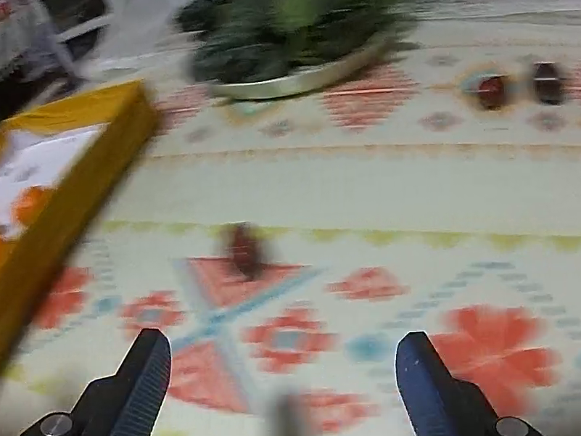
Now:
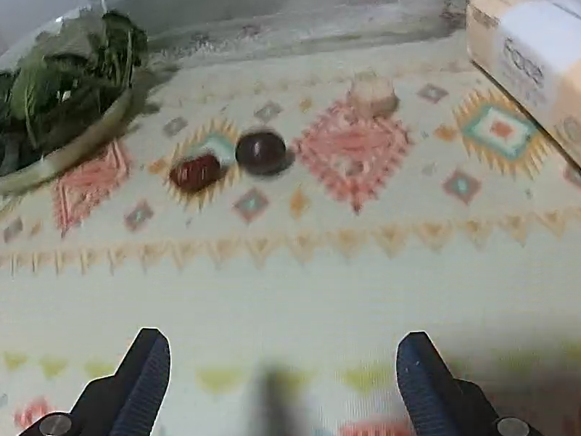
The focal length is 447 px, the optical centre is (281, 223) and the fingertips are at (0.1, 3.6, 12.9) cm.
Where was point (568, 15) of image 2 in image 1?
out of view
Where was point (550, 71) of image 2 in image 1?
out of view
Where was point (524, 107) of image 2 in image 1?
out of view
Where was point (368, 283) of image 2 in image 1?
out of view
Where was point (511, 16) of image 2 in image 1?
out of view
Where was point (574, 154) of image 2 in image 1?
out of view
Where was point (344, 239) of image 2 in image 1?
out of view
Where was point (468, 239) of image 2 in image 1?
out of view
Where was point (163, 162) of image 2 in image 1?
[450, 85]
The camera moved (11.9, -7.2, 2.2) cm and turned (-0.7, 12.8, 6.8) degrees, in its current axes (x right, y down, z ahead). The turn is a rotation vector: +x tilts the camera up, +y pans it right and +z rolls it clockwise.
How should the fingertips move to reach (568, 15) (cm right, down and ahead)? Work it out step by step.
In image 1: out of view, so can't triangulate
Estimated depth: about 20.4 cm
Right of the camera: about 17.1 cm
Down from the camera: about -12.4 cm
Offset = (right, down, depth) - fingertips = (17.1, -12.4, 20.4) - (0.1, 3.6, 12.9) = (17.0, -16.0, 7.5) cm
Between the fingers? no
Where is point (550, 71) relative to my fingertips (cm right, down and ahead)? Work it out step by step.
In image 1: out of view, so can't triangulate
Estimated depth: about 19.7 cm
Right of the camera: about 14.4 cm
Down from the camera: about -8.1 cm
Offset = (right, down, depth) - fingertips = (14.4, -8.1, 19.7) - (0.1, 3.6, 12.9) = (14.3, -11.7, 6.8) cm
Between the fingers? no
